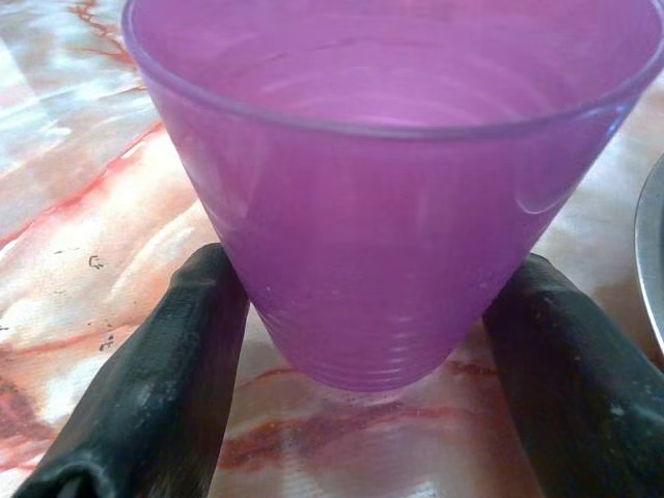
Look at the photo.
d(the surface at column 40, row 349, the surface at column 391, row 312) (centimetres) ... 11
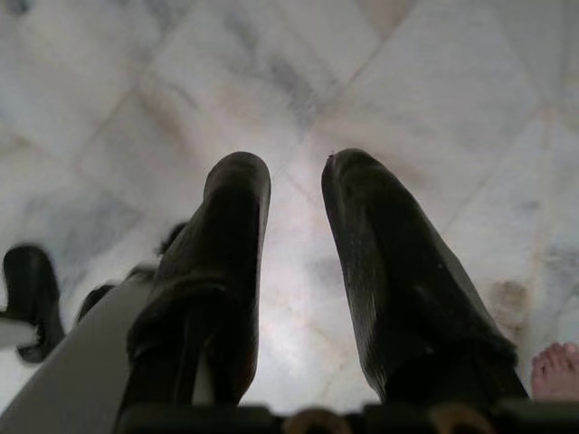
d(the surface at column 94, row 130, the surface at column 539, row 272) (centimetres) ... 87
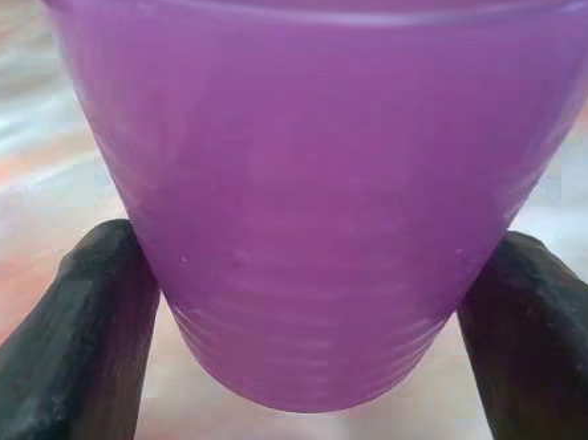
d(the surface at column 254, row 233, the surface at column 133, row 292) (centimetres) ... 3
